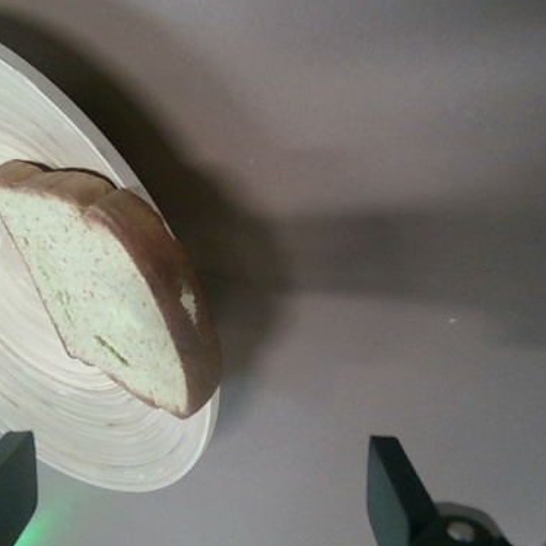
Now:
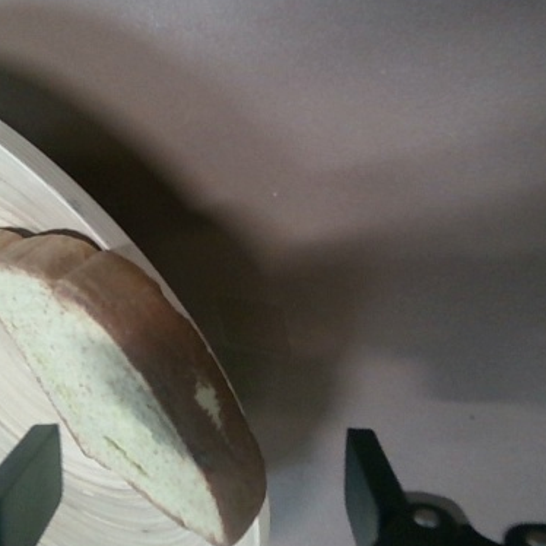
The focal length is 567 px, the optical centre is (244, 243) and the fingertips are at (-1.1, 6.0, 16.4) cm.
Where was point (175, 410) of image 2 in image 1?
[165, 307]
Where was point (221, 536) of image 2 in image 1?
[184, 406]
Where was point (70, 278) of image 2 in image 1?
[98, 205]
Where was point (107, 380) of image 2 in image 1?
[112, 285]
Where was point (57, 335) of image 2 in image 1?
[73, 249]
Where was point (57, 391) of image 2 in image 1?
[56, 299]
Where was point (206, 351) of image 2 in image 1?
[190, 268]
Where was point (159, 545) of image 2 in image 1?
[122, 436]
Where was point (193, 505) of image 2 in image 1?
[165, 384]
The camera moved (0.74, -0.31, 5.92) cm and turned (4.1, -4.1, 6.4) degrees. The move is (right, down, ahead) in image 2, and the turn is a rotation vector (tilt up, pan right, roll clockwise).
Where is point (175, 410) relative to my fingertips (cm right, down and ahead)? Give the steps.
In image 1: (165, 307)
Lens distortion: small
Corrected for the turn = (165, 307) rotated by (-4.1, 4.1, -6.4) degrees = (215, 354)
Disparity in y = 354 - 410 = -56 px
Pixels from centre = 354 - 243 = 111 px
Depth = (focal length · move down - pixels from centre · move ahead) / disparity = (567 · (-0.31) - 111 · 5.92) / (-56) = (-175.77 - 657.12) / (-56) = -832.89 / (-56) = 14.9 cm
Right of the camera = (x - centre x) · depth / focal length = (175 - 244) · 14.9 / 567 = -1.8 cm
Down from the camera = (y - centre y) · depth / focal length = (410 - 243) · 14.9 / 567 = 4.4 cm
From the fingertips = (right, down, depth) - fingertips = (-1.8, 4.4, 14.9) - (-1.1, 6.0, 16.4) = (-0.7, -1.6, -1.5) cm
If I closed now, would that point be between the fingertips? maybe
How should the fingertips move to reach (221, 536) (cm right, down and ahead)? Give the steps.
In image 1: (184, 406)
Lens distortion: small
Corrected for the turn = (184, 406) rotated by (-4.1, 4.1, -6.4) degrees = (245, 454)
Disparity in y = 454 - 536 = -82 px
Pixels from centre = 454 - 243 = 211 px
Depth = (focal length · move down - pixels from centre · move ahead) / disparity = (567 · (-0.31) - 211 · 5.92) / (-82) = (-175.77 - 1249.12) / (-82) = -1424.89 / (-82) = 17.4 cm
Right of the camera = (x - centre x) · depth / focal length = (221 - 244) · 17.4 / 567 = -0.7 cm
Down from the camera = (y - centre y) · depth / focal length = (536 - 243) · 17.4 / 567 = 9.0 cm
From the fingertips = (right, down, depth) - fingertips = (-0.7, 9.0, 17.4) - (-1.1, 6.0, 16.4) = (0.4, 3.0, 1.0) cm
If I closed now, would that point be between the fingertips? no
